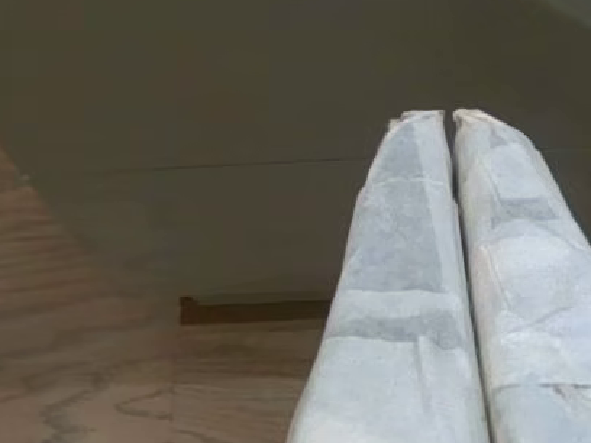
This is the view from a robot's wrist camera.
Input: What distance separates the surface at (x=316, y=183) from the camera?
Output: Approximately 67.1 cm
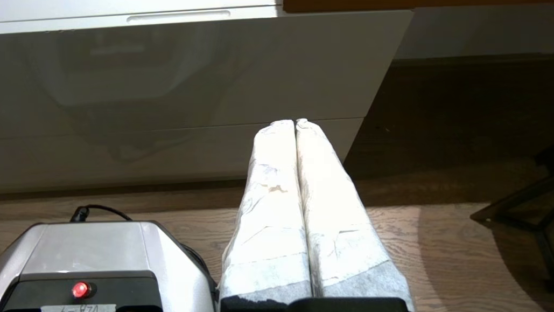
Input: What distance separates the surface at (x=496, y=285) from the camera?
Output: Approximately 83.9 cm
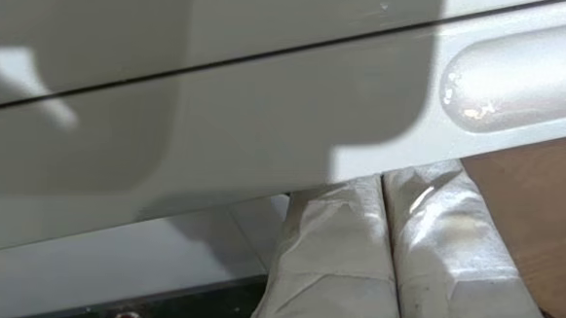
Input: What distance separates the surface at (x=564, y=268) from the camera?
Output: Approximately 77.5 cm
